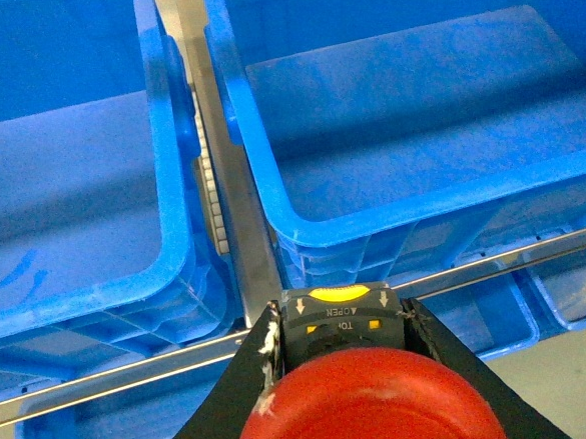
The camera is separated from pixel 500,153 by 42.5 cm.
Comparing pixel 132,7 with pixel 268,26, the nearer to the camera is pixel 132,7.
Looking at pixel 389,196 and pixel 53,356, the one further back is pixel 389,196.
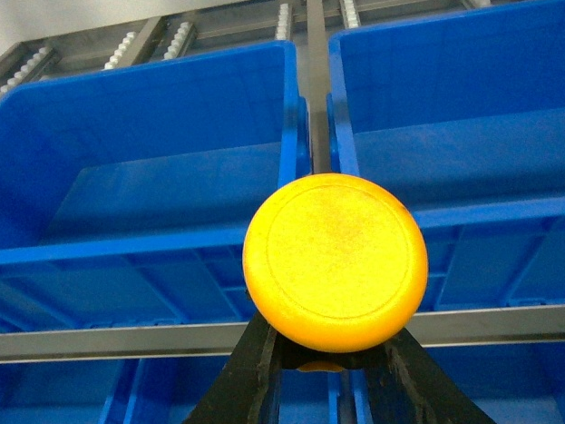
The camera is separated from pixel 389,50 by 47.1 cm.
Comparing pixel 434,373 with pixel 460,203, the nearer to the camera is pixel 434,373.
Looking at pixel 433,376 and pixel 312,46, the one further back is pixel 312,46.
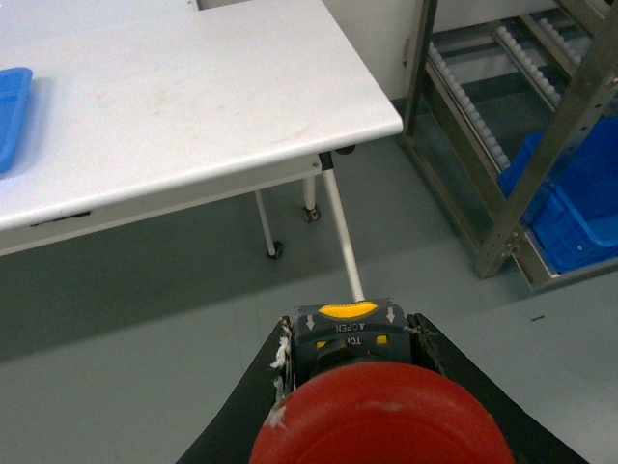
The camera is separated from pixel 558,448 by 6.1 cm.
Comparing pixel 39,134 with pixel 363,366, the nearer to the camera is pixel 363,366.
Looking at pixel 412,333 and pixel 164,100, the one further back is pixel 164,100.
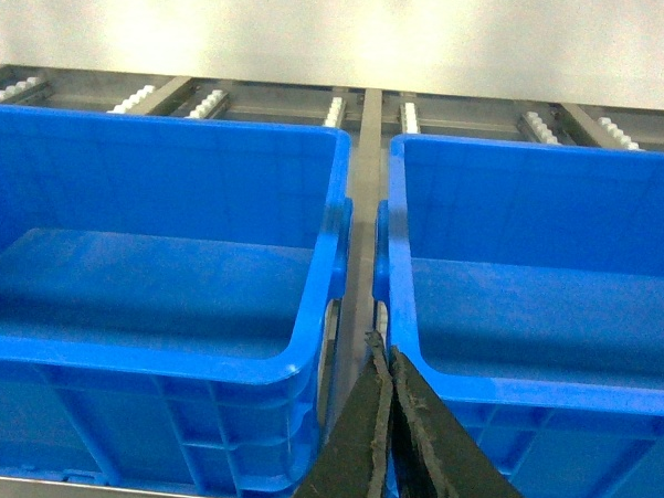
The camera is separated from pixel 259,324 by 46.3 cm.
Comparing pixel 487,445 with pixel 332,142, the nearer to the camera is pixel 487,445.
Looking at pixel 288,454 and pixel 256,187, the one further back is pixel 256,187.
